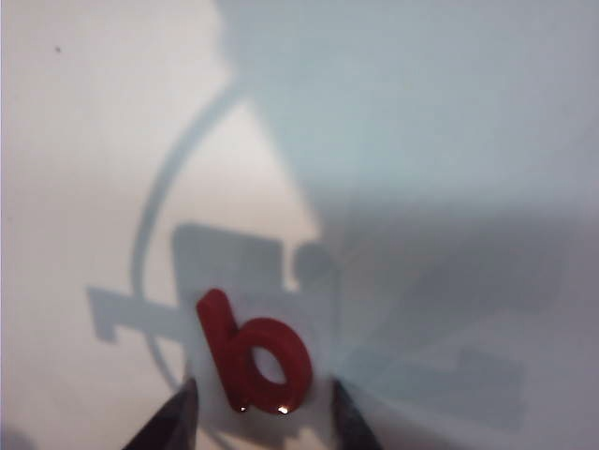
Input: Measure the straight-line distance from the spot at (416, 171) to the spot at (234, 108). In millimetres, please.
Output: 35 mm.
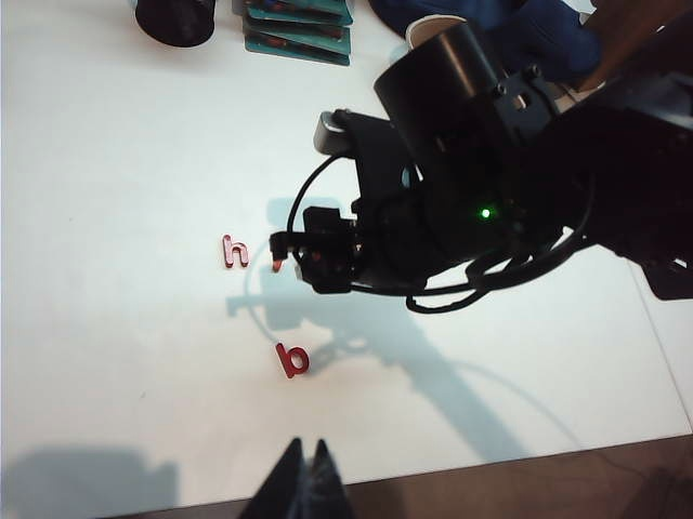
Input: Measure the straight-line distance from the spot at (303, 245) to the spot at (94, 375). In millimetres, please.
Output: 211 mm.
